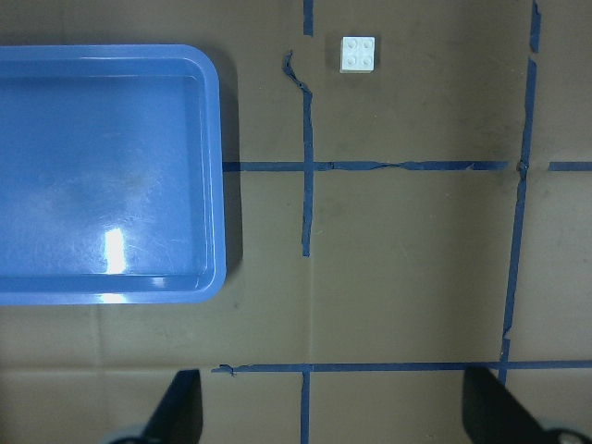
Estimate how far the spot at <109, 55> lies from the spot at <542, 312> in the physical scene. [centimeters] Straight line: 54.8 cm.
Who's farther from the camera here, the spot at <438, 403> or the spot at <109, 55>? The spot at <438, 403>, I'd say.
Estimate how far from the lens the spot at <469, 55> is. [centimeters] The spot at <469, 55> sits about 45.0 cm away.
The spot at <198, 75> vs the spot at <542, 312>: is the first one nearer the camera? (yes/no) Yes
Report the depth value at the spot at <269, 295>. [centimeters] About 49.6 cm from the camera.
